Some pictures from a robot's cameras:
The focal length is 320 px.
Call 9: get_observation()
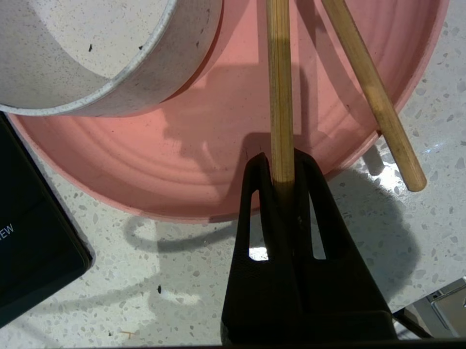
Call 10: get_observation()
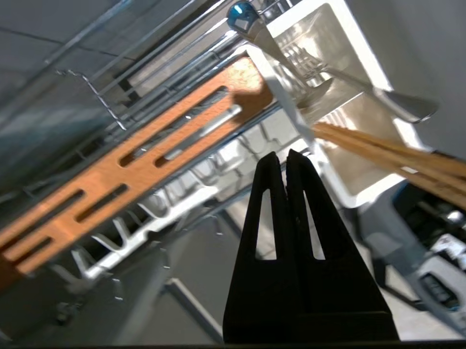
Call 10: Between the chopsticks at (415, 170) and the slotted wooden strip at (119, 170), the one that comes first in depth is the chopsticks.
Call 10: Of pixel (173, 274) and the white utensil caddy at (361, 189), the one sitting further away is pixel (173, 274).
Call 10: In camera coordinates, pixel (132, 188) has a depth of 30.0 cm.
